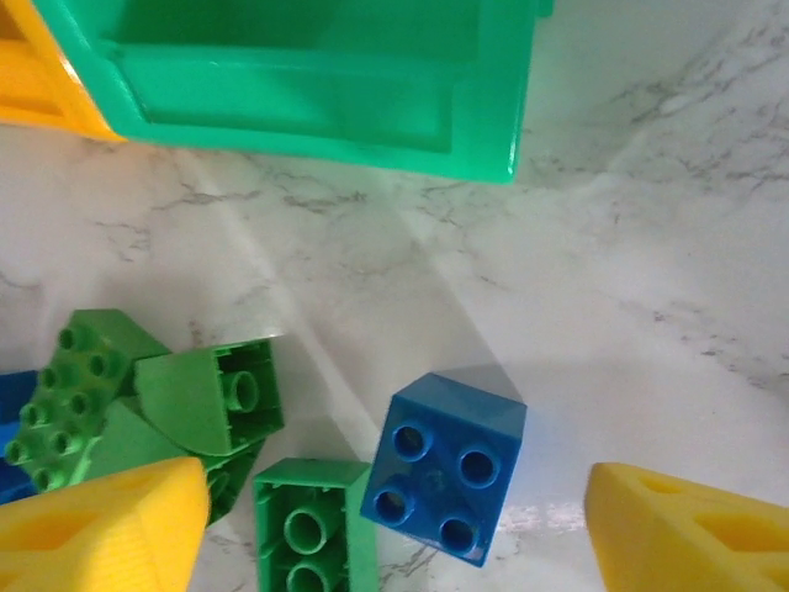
Q1. How far in front of the end effector tip, along its axis, is the green container near (308, 86) (centimetres)? Roughly is fine.
A1. 6 centimeters.

Q2. Can you confirm the jaws are lined up with the green container near (308, 86) to within 3.3 centimeters?
A2. Nope.

Q3. Can you see if the blue lego near (444, 484) is left of the fingertips?
A3. Nope.

